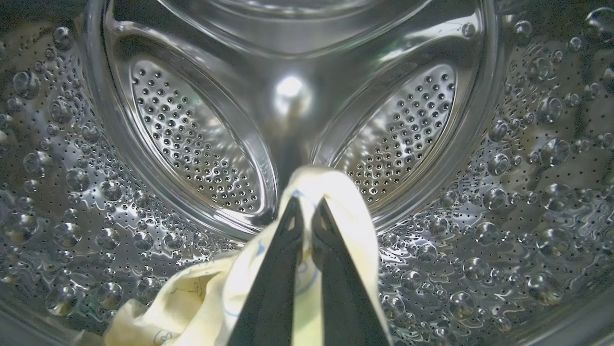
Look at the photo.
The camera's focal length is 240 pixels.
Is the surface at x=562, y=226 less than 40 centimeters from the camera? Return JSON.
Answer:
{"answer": true}
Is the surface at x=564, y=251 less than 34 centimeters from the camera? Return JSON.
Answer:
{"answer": true}
